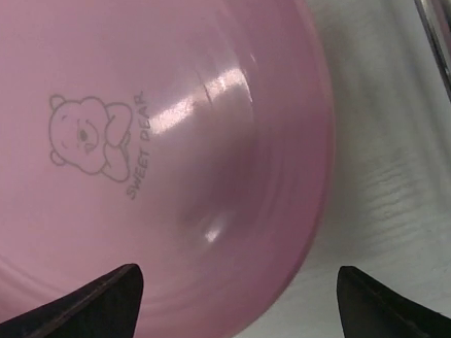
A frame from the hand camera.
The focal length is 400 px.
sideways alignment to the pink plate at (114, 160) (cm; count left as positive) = 5.6
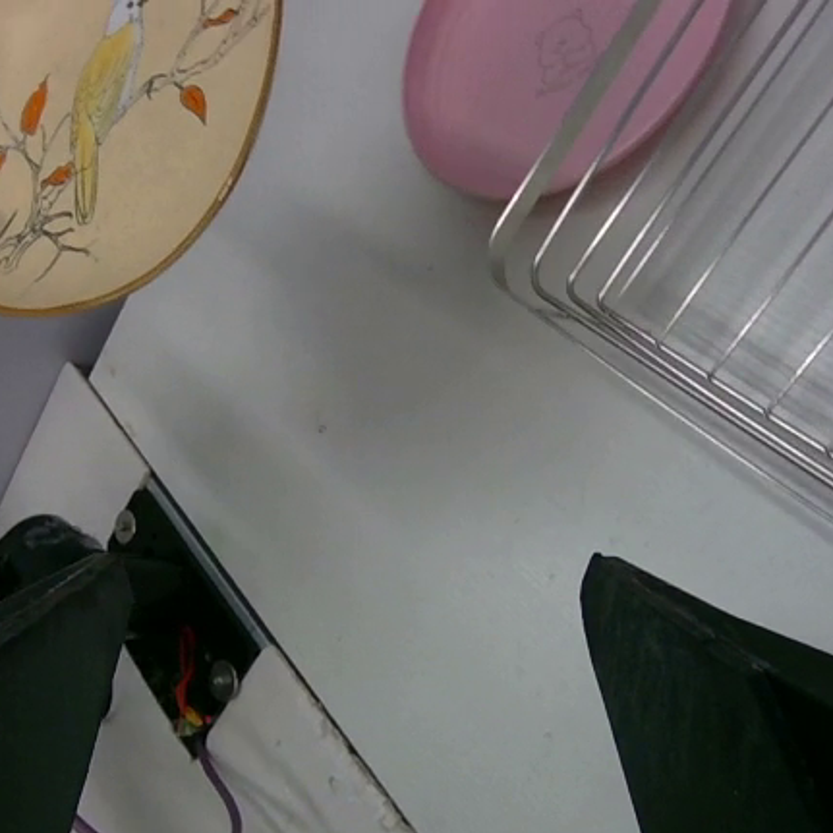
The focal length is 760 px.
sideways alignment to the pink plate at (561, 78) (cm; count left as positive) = -11.9
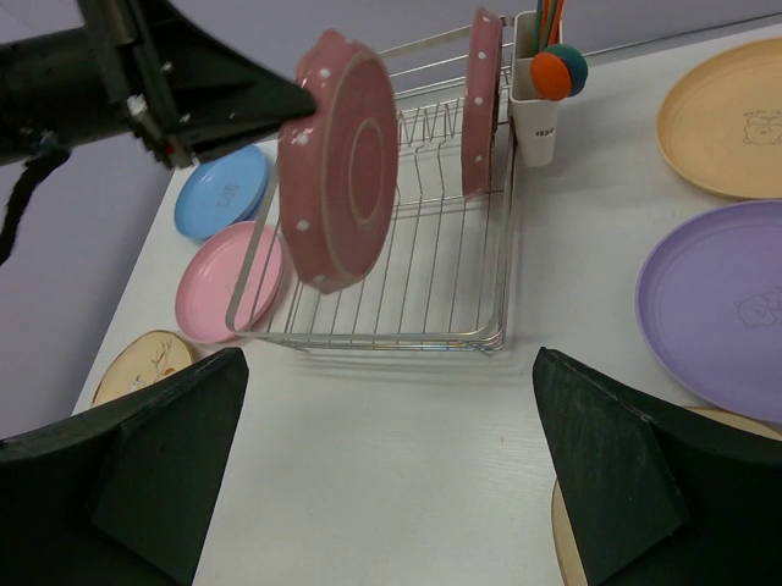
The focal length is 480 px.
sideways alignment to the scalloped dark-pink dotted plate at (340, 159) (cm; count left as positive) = 3.1
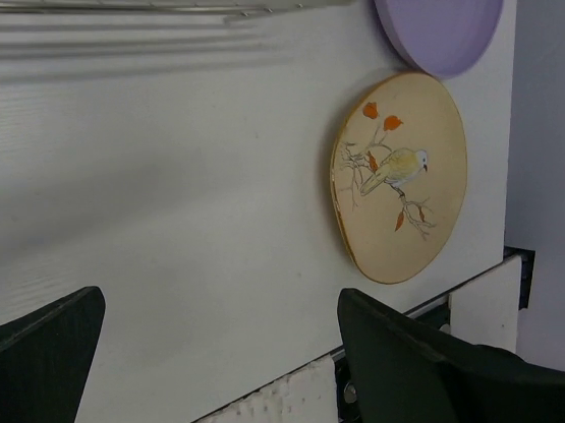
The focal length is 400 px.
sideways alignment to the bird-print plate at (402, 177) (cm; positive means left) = -17.6
